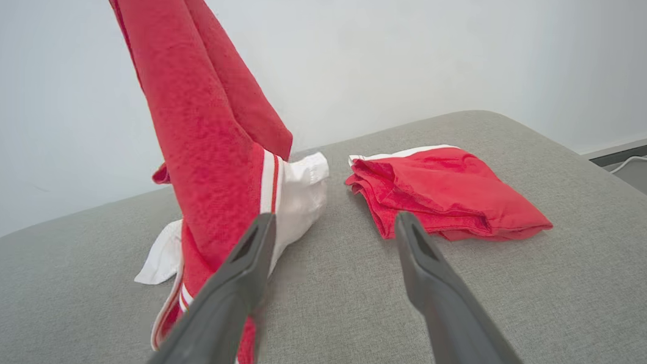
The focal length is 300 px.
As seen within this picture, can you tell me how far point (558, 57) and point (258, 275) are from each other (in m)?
0.842

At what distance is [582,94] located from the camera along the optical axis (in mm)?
689

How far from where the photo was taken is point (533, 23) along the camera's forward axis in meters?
0.598

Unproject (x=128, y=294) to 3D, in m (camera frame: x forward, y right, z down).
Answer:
(0.313, -0.200, 0.115)

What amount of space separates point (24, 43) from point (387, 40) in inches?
26.79

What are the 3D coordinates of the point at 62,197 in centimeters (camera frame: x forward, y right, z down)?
(71.2, -60.4, 3.6)

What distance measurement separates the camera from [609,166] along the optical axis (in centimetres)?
81.6

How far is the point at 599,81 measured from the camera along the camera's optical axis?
2.207 ft

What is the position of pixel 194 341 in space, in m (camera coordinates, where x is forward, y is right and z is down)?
(0.062, -0.027, 0.033)

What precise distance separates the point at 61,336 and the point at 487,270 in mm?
405

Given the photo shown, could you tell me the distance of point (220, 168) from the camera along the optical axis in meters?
0.209

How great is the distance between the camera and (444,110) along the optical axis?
678 millimetres

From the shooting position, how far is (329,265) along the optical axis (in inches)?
11.29

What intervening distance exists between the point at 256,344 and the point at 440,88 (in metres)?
0.620

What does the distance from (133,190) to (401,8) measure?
2.312 ft

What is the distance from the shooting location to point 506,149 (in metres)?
0.397

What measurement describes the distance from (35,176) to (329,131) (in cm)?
66.4

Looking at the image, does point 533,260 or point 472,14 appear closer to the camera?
point 533,260

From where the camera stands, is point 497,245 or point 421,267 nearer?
point 421,267

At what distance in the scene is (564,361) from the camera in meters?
0.185

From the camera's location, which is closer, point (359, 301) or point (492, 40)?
point (359, 301)

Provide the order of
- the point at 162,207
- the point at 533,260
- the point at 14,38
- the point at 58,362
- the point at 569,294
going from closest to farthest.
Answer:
the point at 569,294 < the point at 533,260 < the point at 58,362 < the point at 162,207 < the point at 14,38

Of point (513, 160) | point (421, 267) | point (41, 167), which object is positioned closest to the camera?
point (421, 267)
